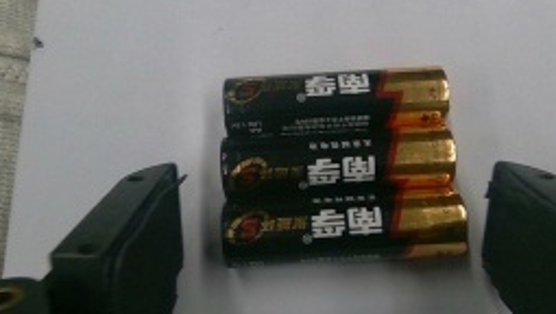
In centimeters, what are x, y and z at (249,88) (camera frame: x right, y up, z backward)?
(-0.6, 1.5, -10.1)

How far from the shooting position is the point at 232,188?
9.5 cm

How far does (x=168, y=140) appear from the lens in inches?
4.52

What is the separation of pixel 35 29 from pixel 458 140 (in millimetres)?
112

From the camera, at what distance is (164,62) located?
122 mm

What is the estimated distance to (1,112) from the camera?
134mm

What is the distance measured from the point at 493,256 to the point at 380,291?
0.96 inches

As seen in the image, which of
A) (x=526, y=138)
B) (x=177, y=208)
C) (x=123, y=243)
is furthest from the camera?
(x=526, y=138)

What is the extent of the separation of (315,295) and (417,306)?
2.2cm

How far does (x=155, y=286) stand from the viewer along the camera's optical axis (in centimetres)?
7.6

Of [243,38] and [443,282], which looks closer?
[443,282]

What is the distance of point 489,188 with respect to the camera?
97 mm

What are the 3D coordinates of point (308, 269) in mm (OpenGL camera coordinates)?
(7, -25, -104)

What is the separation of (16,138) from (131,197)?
7.7 centimetres

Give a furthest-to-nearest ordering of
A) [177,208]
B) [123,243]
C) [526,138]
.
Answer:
[526,138] > [177,208] > [123,243]

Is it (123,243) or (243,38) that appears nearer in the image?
(123,243)

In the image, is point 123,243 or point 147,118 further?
point 147,118

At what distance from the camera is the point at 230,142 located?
3.87 inches

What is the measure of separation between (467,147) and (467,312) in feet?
0.124

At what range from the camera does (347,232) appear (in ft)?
0.298

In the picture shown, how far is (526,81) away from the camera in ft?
0.380

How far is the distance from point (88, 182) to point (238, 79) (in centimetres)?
4.4

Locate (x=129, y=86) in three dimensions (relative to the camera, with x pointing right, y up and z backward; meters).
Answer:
(-0.037, 0.018, -0.120)
